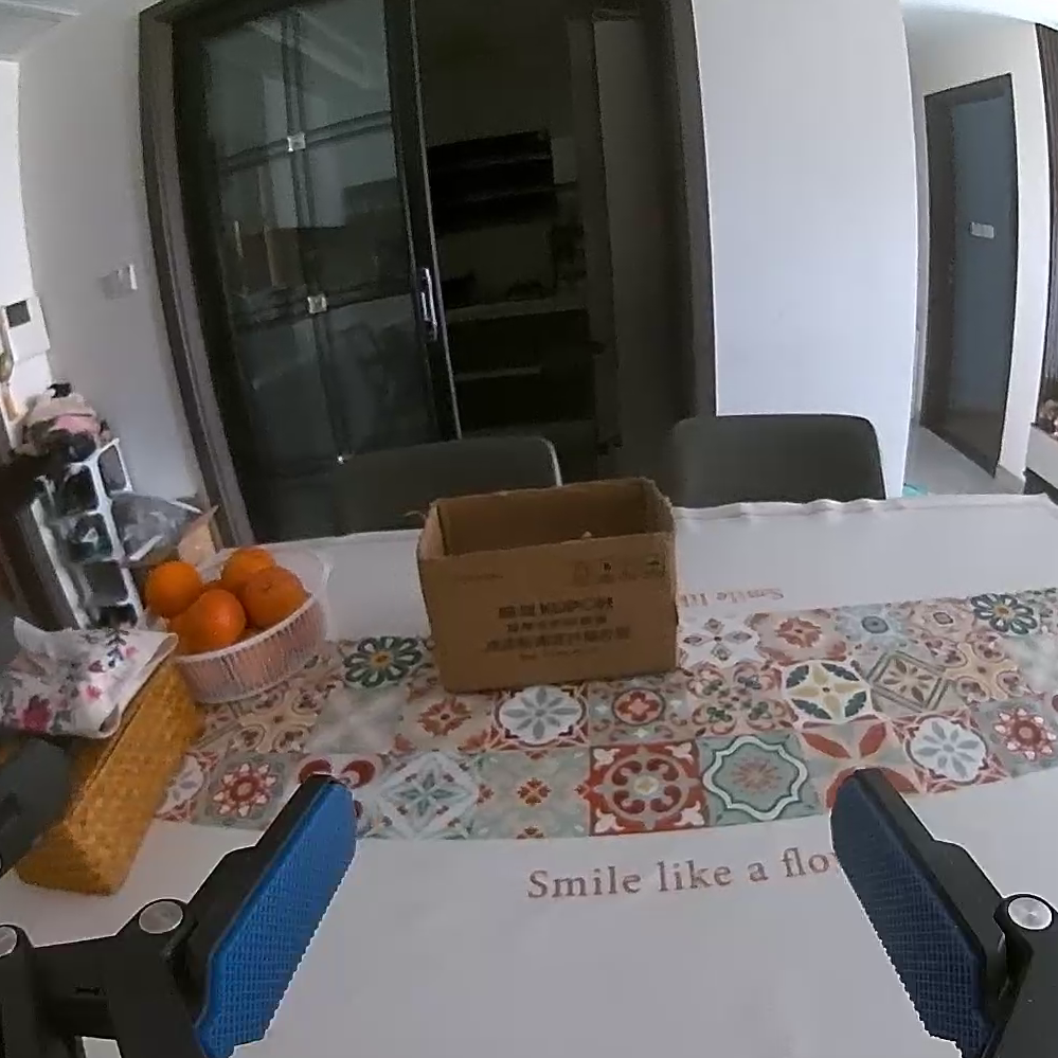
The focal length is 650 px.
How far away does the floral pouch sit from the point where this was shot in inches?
approximately 17.7 in
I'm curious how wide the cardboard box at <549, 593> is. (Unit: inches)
approximately 9.0 in
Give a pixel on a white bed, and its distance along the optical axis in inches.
I can't answer that: there isn't a white bed in the photo.
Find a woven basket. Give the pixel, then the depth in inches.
<104, 799>, 16.7 in
